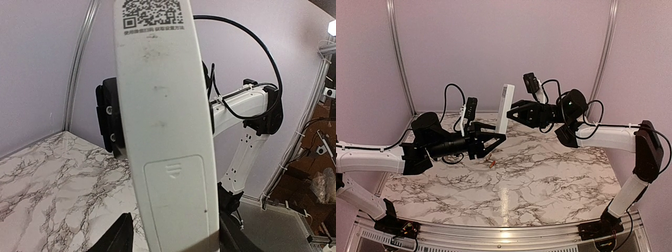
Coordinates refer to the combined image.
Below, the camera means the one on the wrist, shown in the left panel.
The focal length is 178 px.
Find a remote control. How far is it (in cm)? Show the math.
Location: (168, 131)
Edges: (123, 130), (211, 121)
Size in the image = √((211 − 123)² + (130 − 121)²) = 88 px
True size ≈ 3.3 cm
Distance = focal length × true size ÷ size in the image = 178 × 3.3 ÷ 88 = 6.7 cm
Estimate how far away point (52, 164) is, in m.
0.522
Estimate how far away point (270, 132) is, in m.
0.378
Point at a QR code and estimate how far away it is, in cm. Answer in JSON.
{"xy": [152, 13], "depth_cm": 6.1}
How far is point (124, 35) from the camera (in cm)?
6.1
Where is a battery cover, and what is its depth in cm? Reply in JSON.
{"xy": [176, 194], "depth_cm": 6.6}
